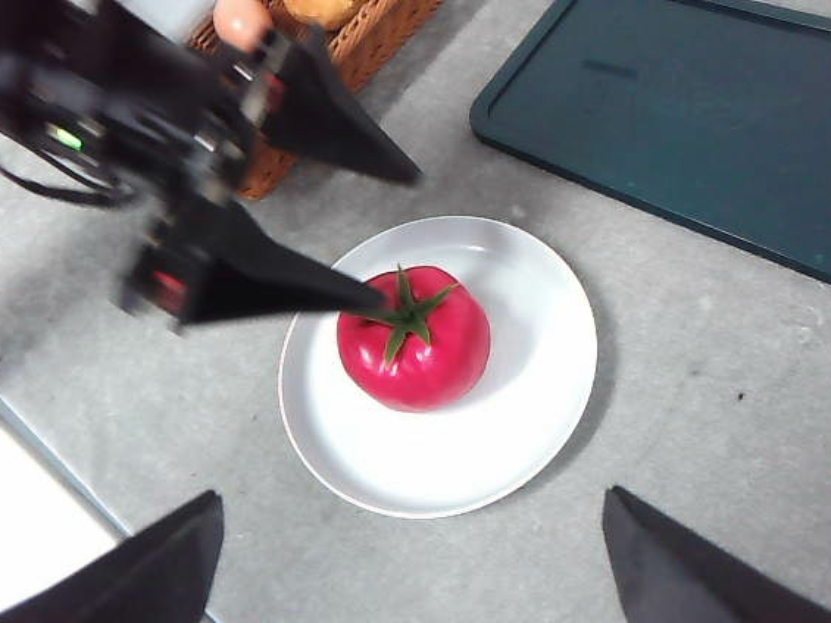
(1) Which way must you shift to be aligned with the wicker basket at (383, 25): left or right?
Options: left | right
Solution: left
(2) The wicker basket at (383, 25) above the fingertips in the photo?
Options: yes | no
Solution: yes
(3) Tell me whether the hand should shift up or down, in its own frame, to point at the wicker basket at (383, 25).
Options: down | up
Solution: up
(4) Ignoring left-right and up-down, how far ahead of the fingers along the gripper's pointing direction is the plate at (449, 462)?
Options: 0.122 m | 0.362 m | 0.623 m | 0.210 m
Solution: 0.210 m
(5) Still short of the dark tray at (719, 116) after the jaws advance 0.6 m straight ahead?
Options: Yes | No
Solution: No
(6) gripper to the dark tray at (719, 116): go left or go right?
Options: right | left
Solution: right
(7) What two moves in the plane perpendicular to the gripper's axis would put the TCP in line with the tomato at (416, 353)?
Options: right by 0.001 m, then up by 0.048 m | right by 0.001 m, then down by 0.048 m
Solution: right by 0.001 m, then down by 0.048 m
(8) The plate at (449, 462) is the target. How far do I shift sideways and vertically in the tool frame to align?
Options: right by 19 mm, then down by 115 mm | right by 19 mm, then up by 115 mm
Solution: right by 19 mm, then down by 115 mm
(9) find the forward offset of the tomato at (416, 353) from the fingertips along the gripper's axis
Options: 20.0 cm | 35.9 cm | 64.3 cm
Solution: 20.0 cm
